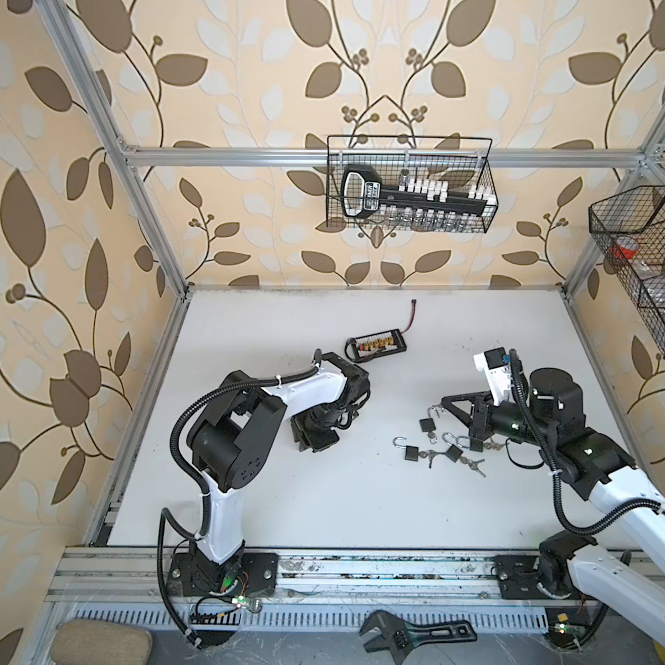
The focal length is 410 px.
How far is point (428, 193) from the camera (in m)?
0.838
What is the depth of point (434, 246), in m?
1.163
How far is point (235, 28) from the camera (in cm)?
76.9
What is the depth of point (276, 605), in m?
0.728
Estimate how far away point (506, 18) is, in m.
0.750
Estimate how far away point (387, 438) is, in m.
0.940
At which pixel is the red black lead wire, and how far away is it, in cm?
(414, 302), 118.9 cm
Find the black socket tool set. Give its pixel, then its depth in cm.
(410, 204), 87.5 cm
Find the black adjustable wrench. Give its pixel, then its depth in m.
(397, 637), 0.684 m
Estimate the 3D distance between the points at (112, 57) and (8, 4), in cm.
16.8
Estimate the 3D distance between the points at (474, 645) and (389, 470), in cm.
33.0
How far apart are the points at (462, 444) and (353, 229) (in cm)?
62.3
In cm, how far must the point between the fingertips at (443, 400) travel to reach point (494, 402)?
10.4
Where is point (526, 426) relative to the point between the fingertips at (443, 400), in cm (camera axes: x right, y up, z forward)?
10.6, -2.2, -11.0
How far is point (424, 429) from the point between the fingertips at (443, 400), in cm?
21.5
